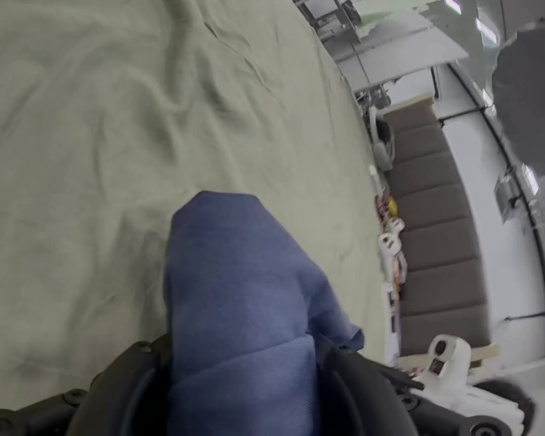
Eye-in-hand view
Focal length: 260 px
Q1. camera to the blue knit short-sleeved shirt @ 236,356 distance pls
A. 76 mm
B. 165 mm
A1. A

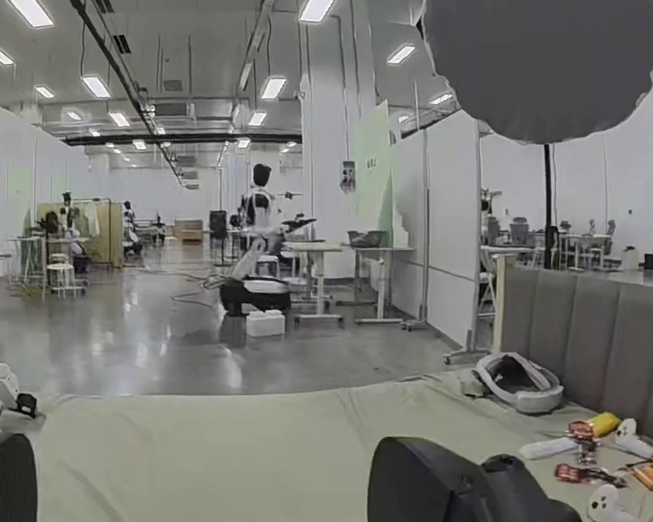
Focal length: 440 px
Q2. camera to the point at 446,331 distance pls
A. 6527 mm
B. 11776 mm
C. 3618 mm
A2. C

